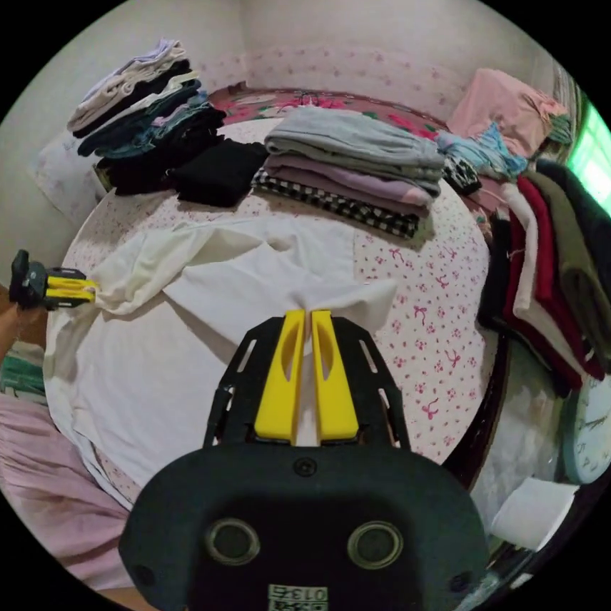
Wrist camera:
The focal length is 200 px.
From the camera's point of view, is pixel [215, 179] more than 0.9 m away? no
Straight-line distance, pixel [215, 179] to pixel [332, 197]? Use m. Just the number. 0.293
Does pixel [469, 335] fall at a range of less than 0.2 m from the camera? no
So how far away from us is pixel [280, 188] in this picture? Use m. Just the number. 0.456
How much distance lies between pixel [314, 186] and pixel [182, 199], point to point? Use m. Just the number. 0.398
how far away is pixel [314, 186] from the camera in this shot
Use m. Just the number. 0.421
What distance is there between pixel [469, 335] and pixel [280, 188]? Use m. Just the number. 0.546
